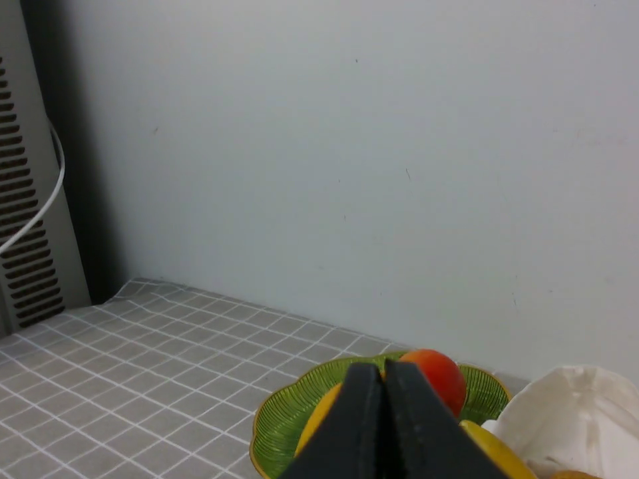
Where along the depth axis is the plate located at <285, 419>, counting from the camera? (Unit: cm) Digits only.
61.3

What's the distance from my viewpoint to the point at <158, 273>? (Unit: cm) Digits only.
108.8

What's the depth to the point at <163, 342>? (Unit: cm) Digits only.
86.1

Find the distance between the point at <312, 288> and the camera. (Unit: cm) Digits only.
84.6

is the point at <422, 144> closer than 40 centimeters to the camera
No

